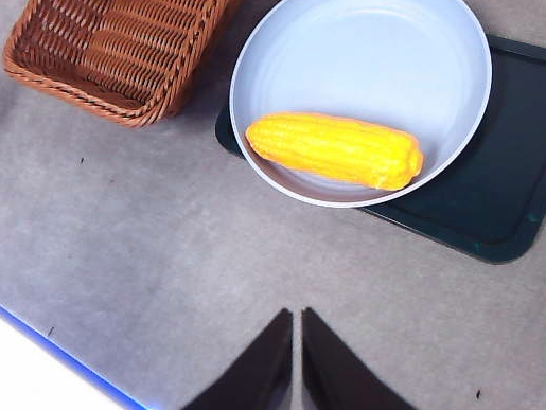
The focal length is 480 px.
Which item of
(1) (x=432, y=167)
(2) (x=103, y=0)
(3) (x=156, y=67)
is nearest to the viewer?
(1) (x=432, y=167)

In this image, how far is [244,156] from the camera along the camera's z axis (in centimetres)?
40.2

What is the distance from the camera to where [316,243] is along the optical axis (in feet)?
1.21

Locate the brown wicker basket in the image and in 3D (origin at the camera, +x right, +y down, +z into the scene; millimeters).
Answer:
[107, 50], at (-161, -152, 479)

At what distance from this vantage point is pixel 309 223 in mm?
376

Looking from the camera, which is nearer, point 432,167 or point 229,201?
point 432,167

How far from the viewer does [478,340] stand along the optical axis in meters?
0.32

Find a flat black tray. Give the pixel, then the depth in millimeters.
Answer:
(518, 156), 334 millimeters

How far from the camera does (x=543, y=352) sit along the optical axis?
0.30 meters

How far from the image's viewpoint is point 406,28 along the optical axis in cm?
38.6

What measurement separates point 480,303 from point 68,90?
1.191 ft

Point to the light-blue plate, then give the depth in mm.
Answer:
[372,39], 394 mm

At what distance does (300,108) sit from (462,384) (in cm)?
24.1

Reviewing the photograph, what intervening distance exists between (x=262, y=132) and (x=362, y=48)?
117 mm

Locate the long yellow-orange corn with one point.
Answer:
(333, 149)

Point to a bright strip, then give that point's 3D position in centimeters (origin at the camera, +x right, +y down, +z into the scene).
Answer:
(10, 369), at (-22.8, 14.3, 42.7)

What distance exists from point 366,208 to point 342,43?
0.14 metres

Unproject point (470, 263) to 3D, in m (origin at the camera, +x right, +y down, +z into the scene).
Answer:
(0.138, 0.041, 0.329)

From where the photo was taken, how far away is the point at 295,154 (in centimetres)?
34.7

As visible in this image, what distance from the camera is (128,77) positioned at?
45.9cm

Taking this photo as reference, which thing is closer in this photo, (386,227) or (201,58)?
(386,227)

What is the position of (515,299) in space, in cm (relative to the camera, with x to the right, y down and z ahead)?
(16.2, 6.3, 31.4)
